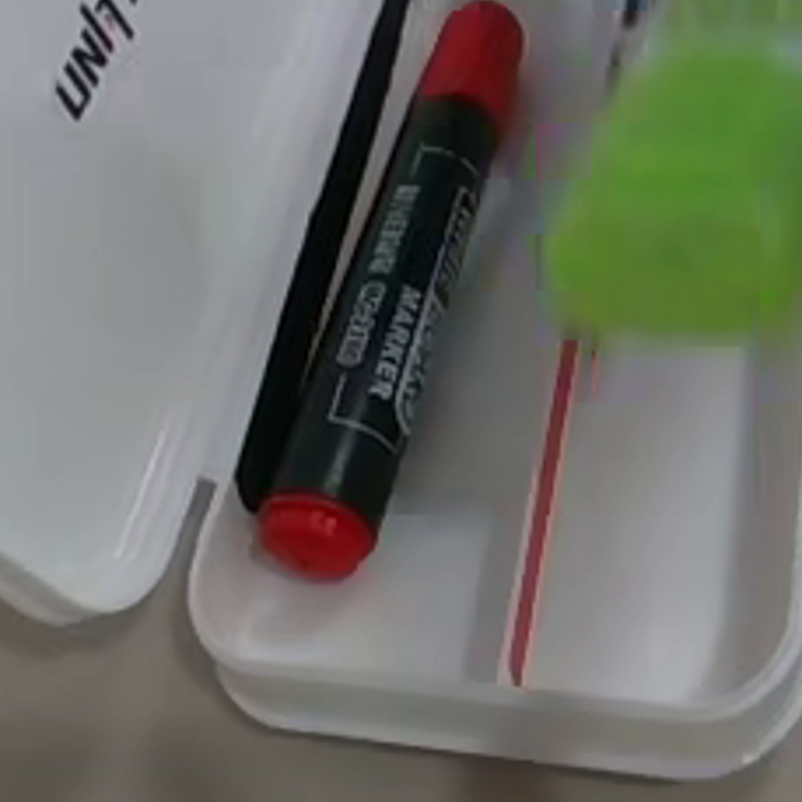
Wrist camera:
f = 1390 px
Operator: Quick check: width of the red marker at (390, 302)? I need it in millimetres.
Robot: Close to 18 mm.
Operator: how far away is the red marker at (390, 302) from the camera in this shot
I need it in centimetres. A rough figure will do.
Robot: 24 cm.
